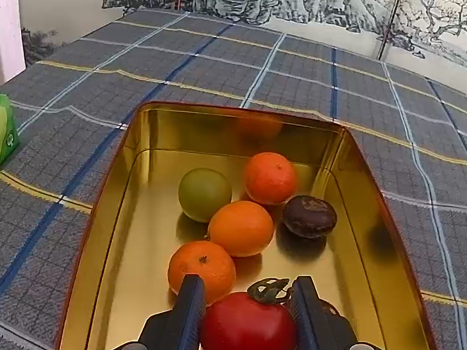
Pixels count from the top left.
Of the red fruit at (x=248, y=337) and the dark fruit at (x=309, y=216), is the red fruit at (x=248, y=337) the one that isn't nearer the camera?
Answer: no
Does the green fruit at (x=203, y=194) fall short of being as close to the camera as the red fruit at (x=248, y=337)?
Answer: yes
If the image were flipped so that up becomes down, which side of the green fruit at (x=203, y=194) would the dark fruit at (x=309, y=216) be on, left or right?
Answer: right
Which would a vertical shutter slit moving right-to-left across the frame expose first, the green fruit at (x=203, y=194) or the dark fruit at (x=309, y=216)?
Answer: the dark fruit
